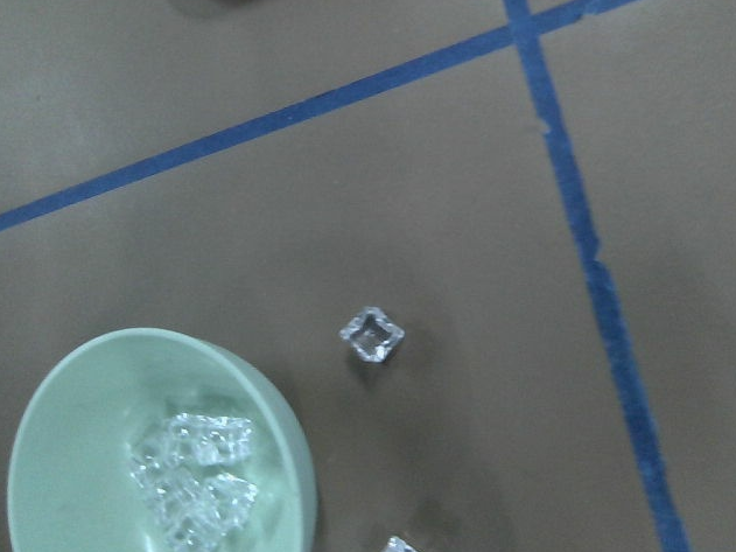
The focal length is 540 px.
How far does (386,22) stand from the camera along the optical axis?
25.4 centimetres

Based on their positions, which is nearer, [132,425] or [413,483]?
[413,483]

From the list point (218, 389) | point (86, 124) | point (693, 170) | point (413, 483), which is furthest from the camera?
point (86, 124)

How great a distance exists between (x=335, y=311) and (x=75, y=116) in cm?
19.3

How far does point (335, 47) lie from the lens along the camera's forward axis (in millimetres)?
260

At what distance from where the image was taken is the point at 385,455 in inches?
9.42

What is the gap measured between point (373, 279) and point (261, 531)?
0.13m

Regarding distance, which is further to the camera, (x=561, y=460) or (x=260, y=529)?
(x=260, y=529)

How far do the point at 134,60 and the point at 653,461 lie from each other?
0.32m

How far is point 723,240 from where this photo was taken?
20.6 centimetres

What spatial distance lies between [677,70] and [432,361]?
0.15m

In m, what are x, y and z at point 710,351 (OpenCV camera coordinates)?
(0.131, 0.029, 0.205)

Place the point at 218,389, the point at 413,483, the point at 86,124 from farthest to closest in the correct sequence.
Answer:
the point at 86,124 > the point at 218,389 > the point at 413,483

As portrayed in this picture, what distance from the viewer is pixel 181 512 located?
0.838 ft

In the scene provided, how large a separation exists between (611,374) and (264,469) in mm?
158

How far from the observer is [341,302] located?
0.25 metres

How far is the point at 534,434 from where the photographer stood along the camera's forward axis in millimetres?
222

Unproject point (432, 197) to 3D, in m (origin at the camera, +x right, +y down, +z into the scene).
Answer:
(0.029, -0.035, 0.241)

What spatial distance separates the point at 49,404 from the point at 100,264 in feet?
0.29

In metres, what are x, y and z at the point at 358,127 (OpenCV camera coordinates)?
(-0.004, -0.070, 0.254)

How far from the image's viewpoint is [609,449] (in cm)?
21.3

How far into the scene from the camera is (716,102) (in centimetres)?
21.0

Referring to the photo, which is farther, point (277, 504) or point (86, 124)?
point (86, 124)
